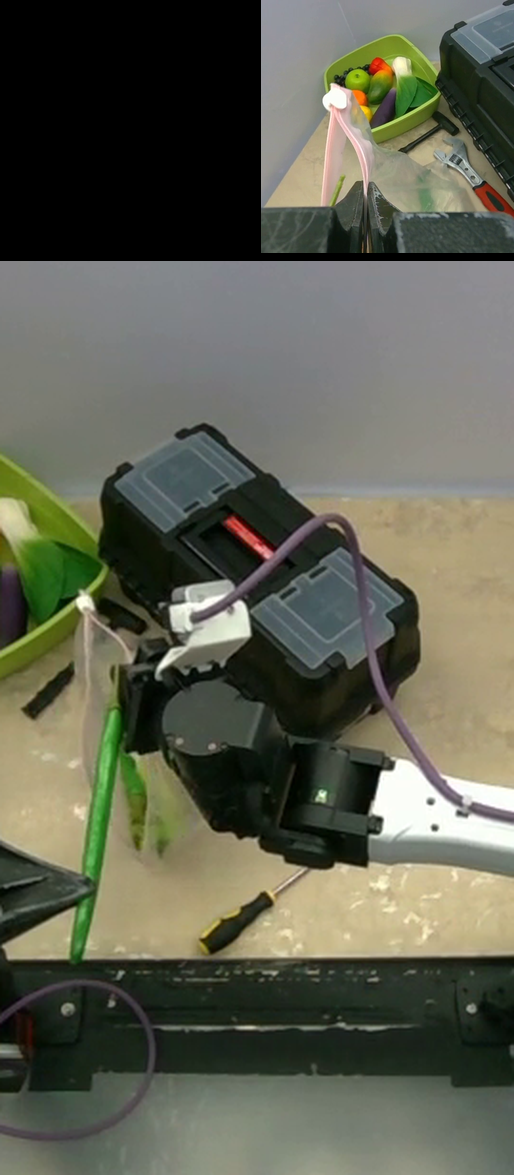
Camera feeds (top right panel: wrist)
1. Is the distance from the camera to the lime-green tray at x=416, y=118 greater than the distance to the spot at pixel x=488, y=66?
yes
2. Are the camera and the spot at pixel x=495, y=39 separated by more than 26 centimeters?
yes
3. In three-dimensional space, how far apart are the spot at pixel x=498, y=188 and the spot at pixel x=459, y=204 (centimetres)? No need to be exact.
9
